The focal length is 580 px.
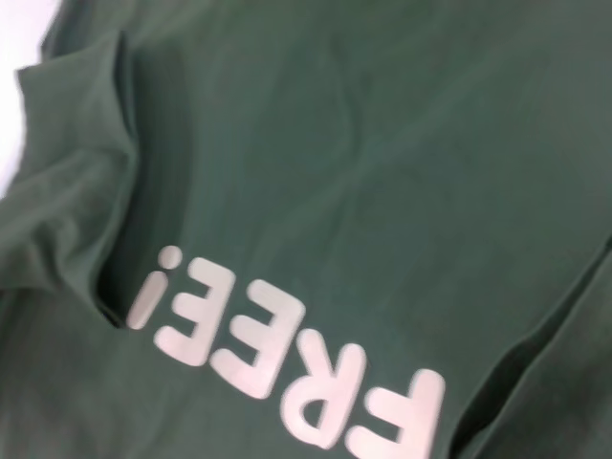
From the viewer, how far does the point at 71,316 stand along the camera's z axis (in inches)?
13.56

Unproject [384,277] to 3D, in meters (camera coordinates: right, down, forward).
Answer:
(0.034, 0.022, 0.271)

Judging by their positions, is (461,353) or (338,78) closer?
(461,353)

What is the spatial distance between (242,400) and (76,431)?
0.348 feet

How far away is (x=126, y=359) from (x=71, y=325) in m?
0.05

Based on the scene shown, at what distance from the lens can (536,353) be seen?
0.24 meters

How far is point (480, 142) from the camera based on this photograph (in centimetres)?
26.5

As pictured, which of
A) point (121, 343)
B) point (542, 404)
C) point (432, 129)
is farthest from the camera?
point (121, 343)

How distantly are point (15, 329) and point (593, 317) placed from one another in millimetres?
318

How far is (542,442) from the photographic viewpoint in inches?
9.01

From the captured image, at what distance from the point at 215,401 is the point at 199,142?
143mm

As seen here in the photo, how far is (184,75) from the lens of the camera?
0.34 m

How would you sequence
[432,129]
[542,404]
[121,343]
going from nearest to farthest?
[542,404]
[432,129]
[121,343]

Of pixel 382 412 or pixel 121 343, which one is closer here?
pixel 382 412

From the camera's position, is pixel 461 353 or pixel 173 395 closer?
pixel 461 353

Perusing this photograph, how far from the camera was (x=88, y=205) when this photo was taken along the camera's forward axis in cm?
32.8

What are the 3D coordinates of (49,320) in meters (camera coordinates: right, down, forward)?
(-0.158, 0.054, 0.351)

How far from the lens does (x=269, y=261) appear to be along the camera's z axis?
0.30 meters

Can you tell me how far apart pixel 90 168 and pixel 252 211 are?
107 mm

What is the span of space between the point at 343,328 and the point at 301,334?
0.072 ft

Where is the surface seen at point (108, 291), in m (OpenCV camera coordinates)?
(-0.118, 0.034, 0.336)

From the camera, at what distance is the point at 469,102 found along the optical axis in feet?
0.89

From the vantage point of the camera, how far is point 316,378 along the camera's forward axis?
27.4cm
